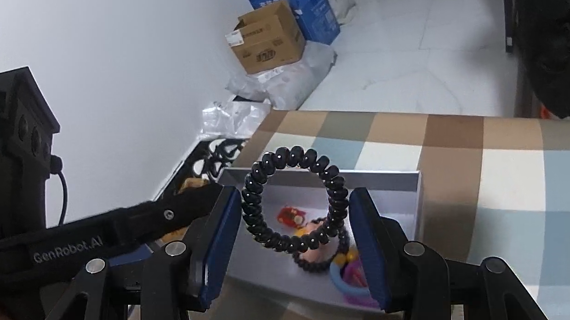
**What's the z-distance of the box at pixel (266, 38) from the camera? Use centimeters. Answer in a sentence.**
The box at pixel (266, 38) sits 108.7 centimeters from the camera.

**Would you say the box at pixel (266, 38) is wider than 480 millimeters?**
No.

